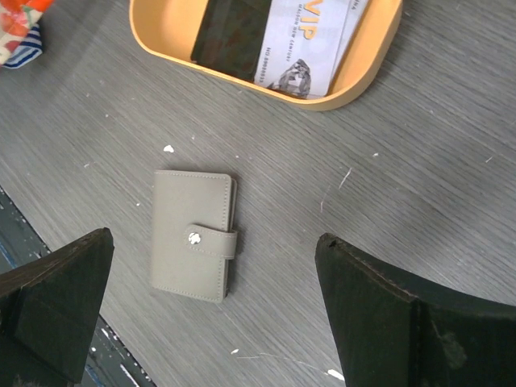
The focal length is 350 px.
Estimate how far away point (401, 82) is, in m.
0.224
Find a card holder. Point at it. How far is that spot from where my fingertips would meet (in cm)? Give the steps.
Where the fingertips would meet: at (212, 240), depth ≈ 14.9 cm
Card holder: at (193, 197), depth ≈ 29.0 cm
Forward = object depth - fingertip depth = 29.0 - 14.9 = 14.1 cm
Right of the fingertips ≈ -1.8 cm
Down from the fingertips ≈ -1.9 cm
Distance = √(forward² + right² + down²) = √(14.1² + (-1.8)² + (-1.9)²) = 14.3 cm
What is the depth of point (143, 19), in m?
0.278
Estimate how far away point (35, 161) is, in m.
0.401
